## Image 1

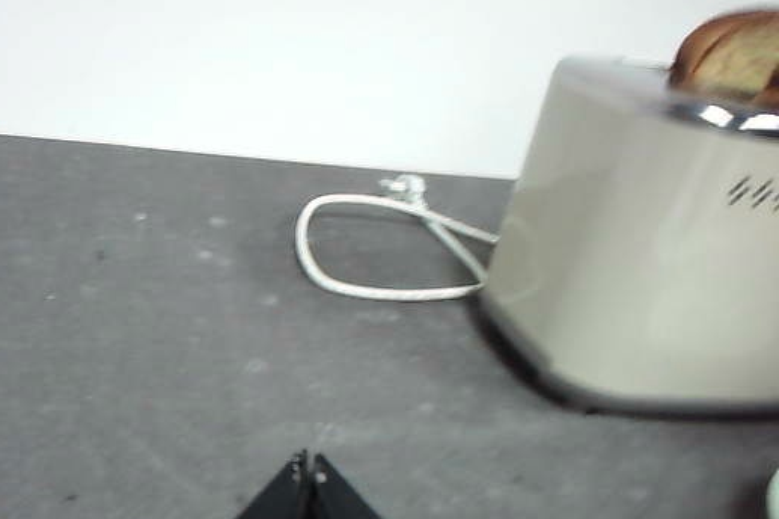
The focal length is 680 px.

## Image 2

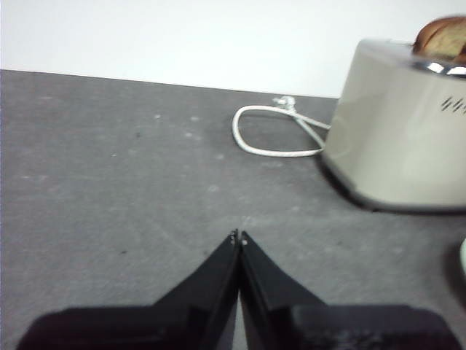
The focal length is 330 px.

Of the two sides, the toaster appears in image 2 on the right.
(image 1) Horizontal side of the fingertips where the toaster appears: right
